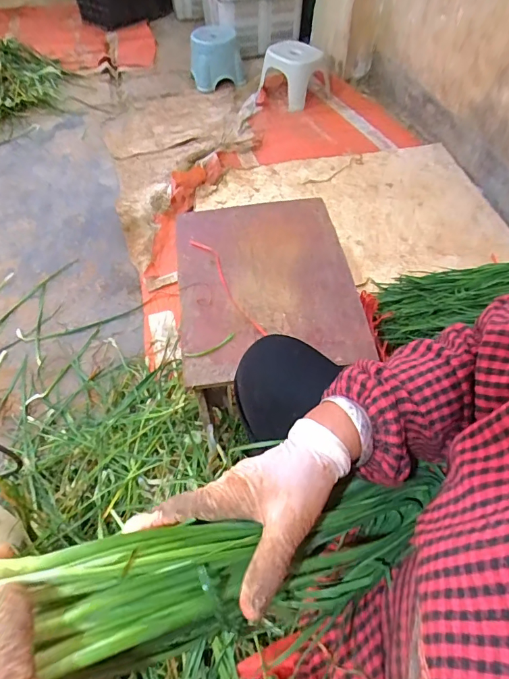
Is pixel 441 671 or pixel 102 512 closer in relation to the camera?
pixel 441 671

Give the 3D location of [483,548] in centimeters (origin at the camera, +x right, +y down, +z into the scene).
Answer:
(12.2, 11.1, 22.7)

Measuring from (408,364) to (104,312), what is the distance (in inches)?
42.16

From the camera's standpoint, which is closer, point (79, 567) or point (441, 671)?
point (441, 671)

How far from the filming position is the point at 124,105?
247.8 cm

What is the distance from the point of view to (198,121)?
2330 millimetres

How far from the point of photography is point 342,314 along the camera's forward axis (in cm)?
76.8

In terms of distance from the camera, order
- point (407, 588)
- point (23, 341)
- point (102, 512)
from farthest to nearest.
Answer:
point (23, 341) → point (102, 512) → point (407, 588)

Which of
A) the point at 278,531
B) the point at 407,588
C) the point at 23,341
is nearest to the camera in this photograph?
the point at 278,531

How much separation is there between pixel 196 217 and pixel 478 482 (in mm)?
845

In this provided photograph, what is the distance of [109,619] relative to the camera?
25.6cm

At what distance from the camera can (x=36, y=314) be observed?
1275mm

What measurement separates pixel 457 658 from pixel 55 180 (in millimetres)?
2042

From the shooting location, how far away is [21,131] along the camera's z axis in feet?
7.346

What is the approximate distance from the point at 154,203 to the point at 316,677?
4.900 feet

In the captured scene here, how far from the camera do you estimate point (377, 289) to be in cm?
124.8

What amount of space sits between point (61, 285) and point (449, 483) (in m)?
1.360

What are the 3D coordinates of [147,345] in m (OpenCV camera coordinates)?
(-0.293, 0.016, 1.169)

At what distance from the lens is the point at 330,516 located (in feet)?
1.114

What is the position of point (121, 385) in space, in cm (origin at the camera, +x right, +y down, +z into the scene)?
(-33.7, 11.5, 108.0)

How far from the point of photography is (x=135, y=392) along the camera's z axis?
1.016m

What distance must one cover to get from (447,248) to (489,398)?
1.234 metres

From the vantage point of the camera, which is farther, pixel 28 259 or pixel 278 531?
pixel 28 259
